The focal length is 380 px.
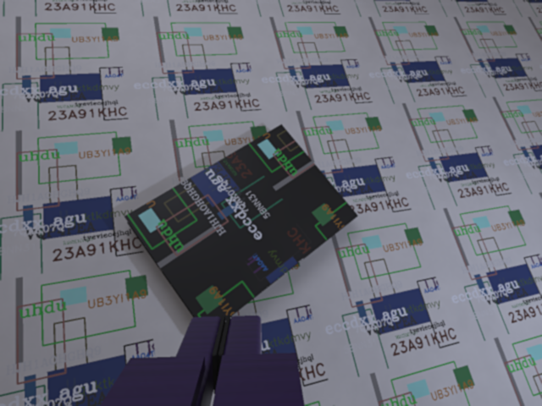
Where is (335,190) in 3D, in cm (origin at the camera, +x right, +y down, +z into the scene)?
(8.2, -1.6, 47.8)

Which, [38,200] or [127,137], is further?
[127,137]

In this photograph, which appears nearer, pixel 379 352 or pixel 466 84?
pixel 379 352

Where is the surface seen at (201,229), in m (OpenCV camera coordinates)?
(-0.079, 0.030, 0.424)

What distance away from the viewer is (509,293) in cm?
50.2

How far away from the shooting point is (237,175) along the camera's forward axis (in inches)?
18.02

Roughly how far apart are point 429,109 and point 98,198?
0.498m

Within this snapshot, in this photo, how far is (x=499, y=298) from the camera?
1.628 ft

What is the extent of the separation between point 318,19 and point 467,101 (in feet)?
0.910

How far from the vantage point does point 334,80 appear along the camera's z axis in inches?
22.62

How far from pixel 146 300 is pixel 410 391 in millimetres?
313

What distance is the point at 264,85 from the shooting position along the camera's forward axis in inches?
21.40

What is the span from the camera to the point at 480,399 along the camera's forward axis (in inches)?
17.39

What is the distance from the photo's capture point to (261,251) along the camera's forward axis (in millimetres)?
429

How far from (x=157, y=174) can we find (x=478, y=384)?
0.462 m

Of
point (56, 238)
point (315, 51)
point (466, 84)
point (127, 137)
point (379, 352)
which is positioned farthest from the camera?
point (466, 84)

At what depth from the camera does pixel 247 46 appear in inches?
22.18

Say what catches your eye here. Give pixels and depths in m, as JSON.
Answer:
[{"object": "book", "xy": [240, 223], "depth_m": 0.436}]
